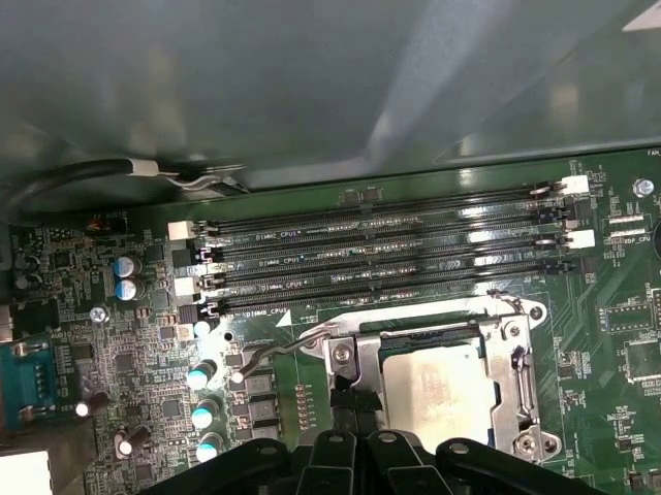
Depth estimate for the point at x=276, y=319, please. 167 millimeters
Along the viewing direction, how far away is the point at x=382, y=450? 108 millimeters
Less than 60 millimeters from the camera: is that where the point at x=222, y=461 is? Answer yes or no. no
